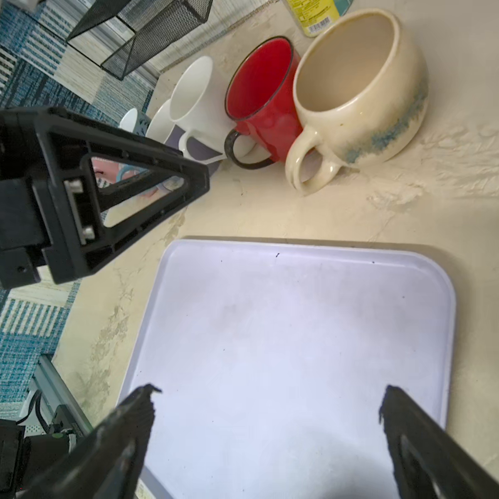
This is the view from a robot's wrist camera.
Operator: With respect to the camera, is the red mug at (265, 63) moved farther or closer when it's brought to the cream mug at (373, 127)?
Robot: closer
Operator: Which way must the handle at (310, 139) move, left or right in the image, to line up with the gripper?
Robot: left
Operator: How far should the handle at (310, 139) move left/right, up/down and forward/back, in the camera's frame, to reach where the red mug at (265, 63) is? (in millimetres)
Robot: left by 36; up by 107; forward by 83
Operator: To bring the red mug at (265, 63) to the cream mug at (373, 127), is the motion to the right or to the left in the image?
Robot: right
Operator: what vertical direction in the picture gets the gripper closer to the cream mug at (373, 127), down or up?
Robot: up
